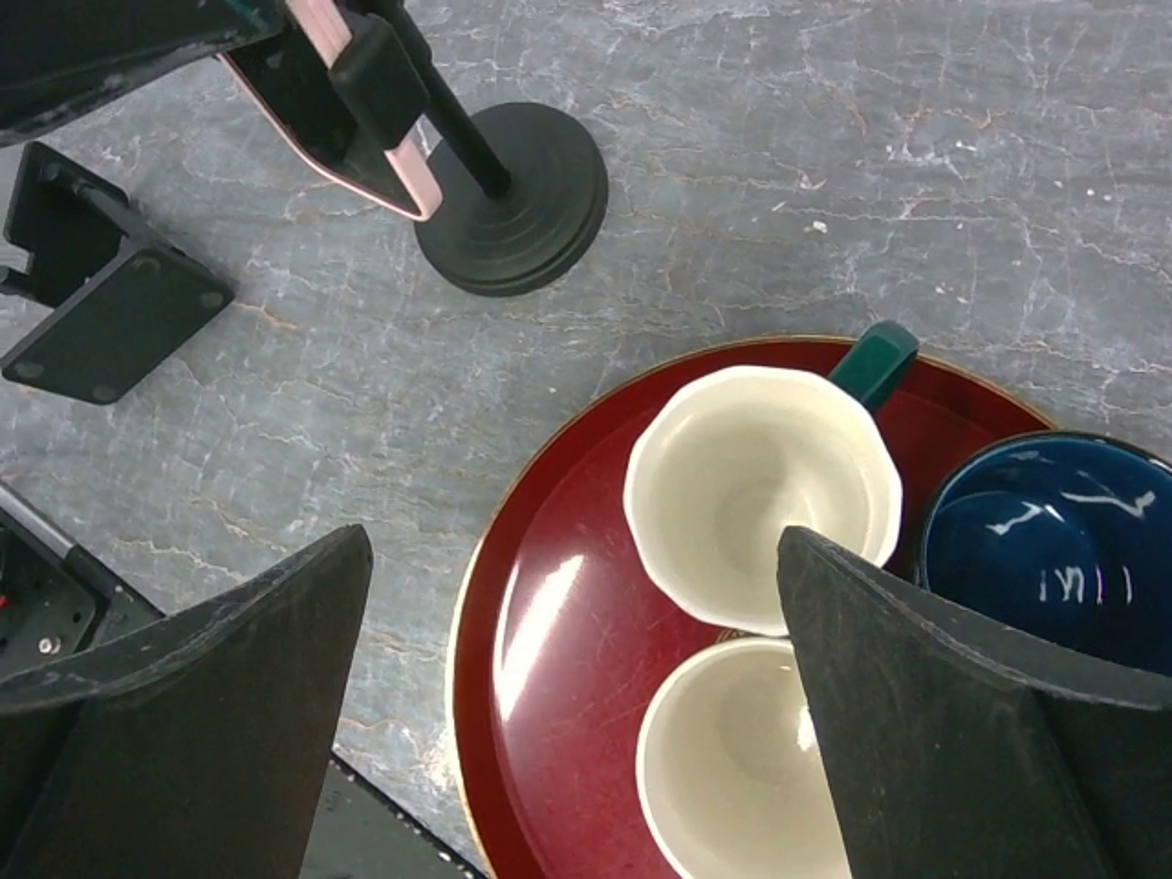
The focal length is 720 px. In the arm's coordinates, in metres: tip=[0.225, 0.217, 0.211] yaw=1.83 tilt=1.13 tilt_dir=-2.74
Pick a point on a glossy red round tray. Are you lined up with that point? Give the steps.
Glossy red round tray: at (552, 625)
Where the gripper would land if lowered vertically: (649, 566)
Offset right in the image ≈ -0.070 m
Offset up in the image ≈ -0.019 m
Image right, in the arm's axes = (cos(yaw), sin(yaw)) = (cos(1.83), sin(1.83)) = (-0.256, 0.967)
Image up, in the arm's axes = (-sin(yaw), cos(yaw)) = (-0.967, -0.256)
Move = offset right × image right + offset up × image up = -0.070 × (-0.256, 0.967) + (-0.019) × (-0.967, -0.256) = (0.036, -0.063) m
Target = tip + move = (0.225, 0.217) + (0.036, -0.063) = (0.261, 0.154) m
Distance to move = √(0.036² + (-0.063)²) = 0.073 m
Lined up (within 0.02 m)? 0.073 ≥ 0.02, so no
